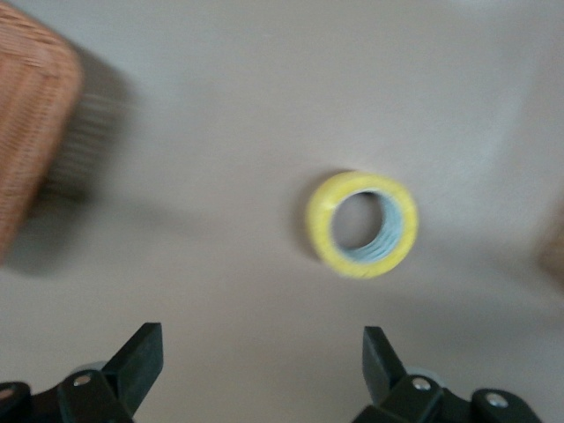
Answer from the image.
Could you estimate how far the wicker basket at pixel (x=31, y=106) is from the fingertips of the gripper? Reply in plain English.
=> It measures 13.4in.
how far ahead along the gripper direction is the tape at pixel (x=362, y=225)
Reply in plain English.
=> Looks like 9.5in.
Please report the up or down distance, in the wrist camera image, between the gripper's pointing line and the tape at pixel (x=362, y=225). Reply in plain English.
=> 1.2in up in the tool frame.
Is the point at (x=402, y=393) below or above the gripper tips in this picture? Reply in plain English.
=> The point at (x=402, y=393) appears below the gripper tips in the picture.
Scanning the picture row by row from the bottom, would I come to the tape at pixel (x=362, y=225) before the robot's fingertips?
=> No.
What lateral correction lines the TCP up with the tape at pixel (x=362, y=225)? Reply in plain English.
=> For the tape at pixel (x=362, y=225): 4.0in right.
